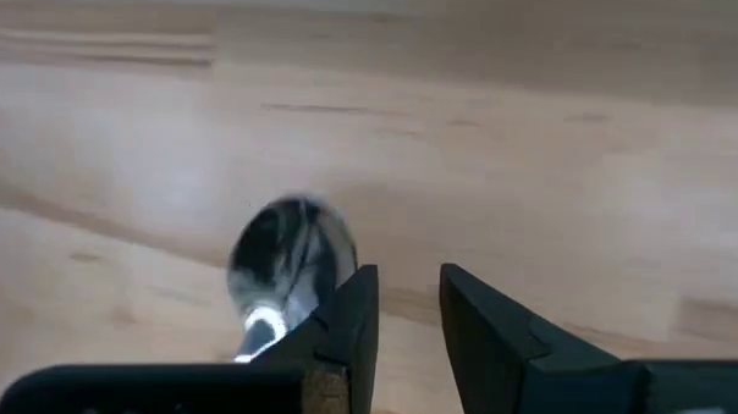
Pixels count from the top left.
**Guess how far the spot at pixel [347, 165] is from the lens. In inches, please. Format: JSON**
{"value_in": 4.7}

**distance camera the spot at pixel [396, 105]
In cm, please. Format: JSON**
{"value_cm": 11.3}

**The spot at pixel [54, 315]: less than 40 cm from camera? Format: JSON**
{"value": true}

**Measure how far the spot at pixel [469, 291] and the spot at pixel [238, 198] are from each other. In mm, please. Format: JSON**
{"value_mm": 83}

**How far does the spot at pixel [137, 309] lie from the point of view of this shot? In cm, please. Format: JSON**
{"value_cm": 15.5}

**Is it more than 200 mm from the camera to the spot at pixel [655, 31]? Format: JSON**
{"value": false}

